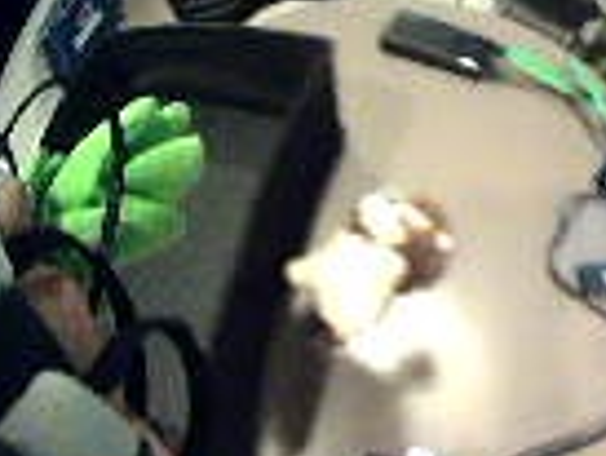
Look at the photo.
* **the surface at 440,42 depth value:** 0.405 m.
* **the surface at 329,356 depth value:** 0.336 m.
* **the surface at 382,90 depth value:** 0.428 m.
